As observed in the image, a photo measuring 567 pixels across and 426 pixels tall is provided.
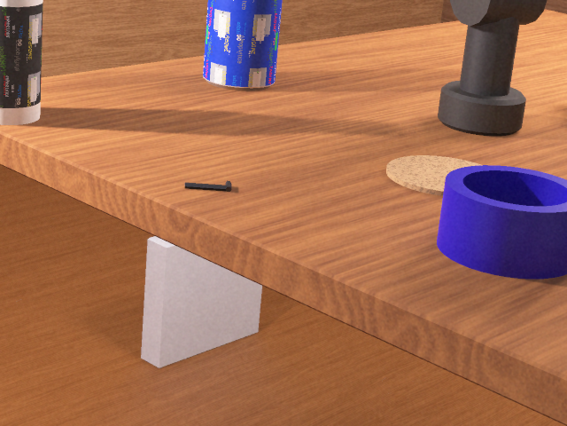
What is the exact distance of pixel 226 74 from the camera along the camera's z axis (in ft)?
4.12

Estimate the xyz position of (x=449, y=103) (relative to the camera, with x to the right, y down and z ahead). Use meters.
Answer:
(0.157, -0.103, 1.191)

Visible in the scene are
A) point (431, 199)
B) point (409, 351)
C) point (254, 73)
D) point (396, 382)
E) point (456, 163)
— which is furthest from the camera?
point (396, 382)

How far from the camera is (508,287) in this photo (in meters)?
0.83

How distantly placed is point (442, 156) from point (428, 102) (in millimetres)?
203

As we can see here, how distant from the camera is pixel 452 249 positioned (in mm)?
871

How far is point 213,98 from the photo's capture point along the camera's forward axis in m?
1.22

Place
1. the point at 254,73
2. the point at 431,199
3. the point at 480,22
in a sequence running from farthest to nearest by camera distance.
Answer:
the point at 254,73 > the point at 480,22 > the point at 431,199

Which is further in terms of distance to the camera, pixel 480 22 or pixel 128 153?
pixel 480 22

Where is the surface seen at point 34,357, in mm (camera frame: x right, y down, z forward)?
(-497, 288, 2519)

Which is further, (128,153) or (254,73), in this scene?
(254,73)

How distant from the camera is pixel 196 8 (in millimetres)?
3961

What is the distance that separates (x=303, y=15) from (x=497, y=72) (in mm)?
3155

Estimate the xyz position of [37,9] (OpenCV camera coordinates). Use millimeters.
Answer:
(-208, -172, 1063)

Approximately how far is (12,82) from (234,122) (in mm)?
205

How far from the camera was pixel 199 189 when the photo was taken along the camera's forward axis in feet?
3.17

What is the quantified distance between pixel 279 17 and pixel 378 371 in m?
1.45

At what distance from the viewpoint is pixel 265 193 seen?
97.1 centimetres

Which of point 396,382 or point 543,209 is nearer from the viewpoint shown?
point 543,209

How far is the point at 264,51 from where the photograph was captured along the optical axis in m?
1.25

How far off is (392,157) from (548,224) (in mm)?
270

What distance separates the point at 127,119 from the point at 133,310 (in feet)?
5.51

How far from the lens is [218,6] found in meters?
1.24
